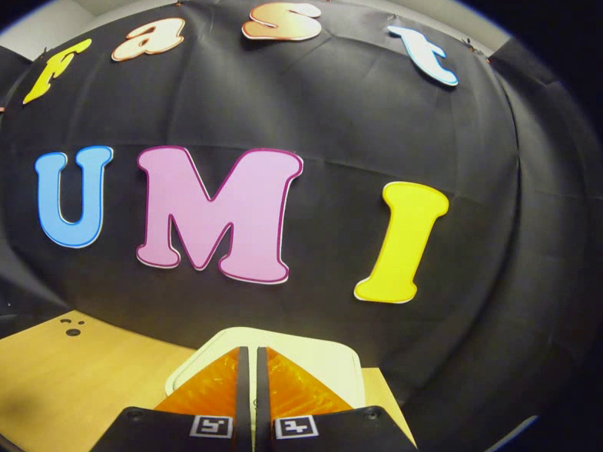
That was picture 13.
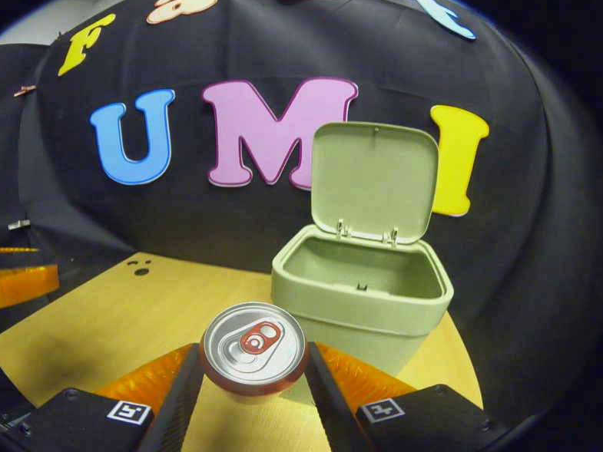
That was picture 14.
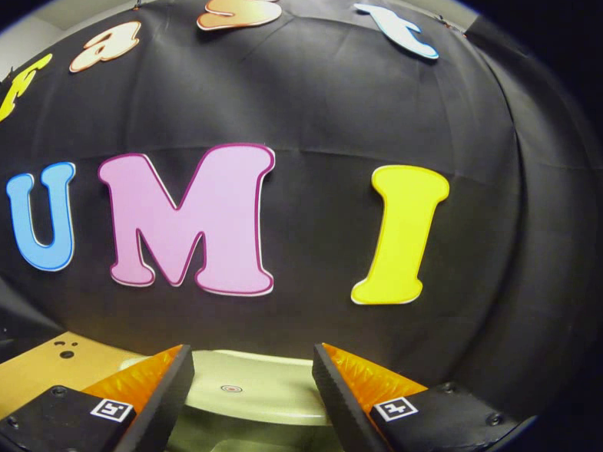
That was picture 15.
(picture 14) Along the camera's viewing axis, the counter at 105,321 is 41.6 cm out.
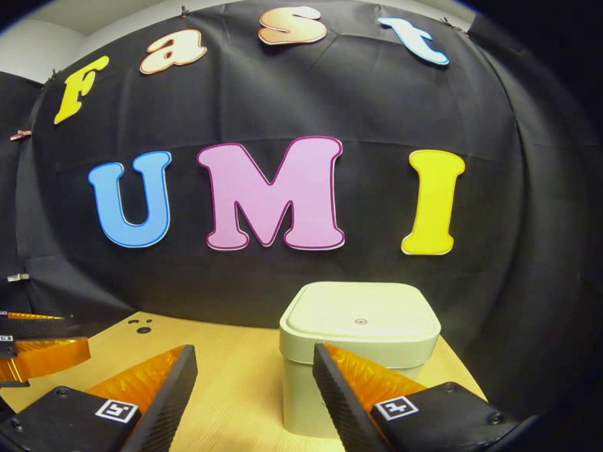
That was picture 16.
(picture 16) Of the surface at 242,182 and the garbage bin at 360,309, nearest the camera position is the garbage bin at 360,309.
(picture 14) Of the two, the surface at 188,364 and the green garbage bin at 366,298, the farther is the green garbage bin at 366,298.
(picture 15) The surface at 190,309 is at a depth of 44.7 cm.
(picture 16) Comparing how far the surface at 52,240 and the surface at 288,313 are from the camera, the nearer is the surface at 288,313.
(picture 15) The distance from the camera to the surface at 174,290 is 43.4 cm.
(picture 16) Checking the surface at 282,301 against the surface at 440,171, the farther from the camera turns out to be the surface at 282,301.
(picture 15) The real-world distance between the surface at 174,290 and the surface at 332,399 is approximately 44.4 cm.
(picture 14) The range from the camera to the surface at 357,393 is 7.8 cm.
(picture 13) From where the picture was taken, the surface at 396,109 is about 44.7 cm away.
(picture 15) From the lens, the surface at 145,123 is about 36.3 cm away.
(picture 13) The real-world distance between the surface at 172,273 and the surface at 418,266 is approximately 56.8 cm.
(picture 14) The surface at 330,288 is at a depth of 22.5 cm.
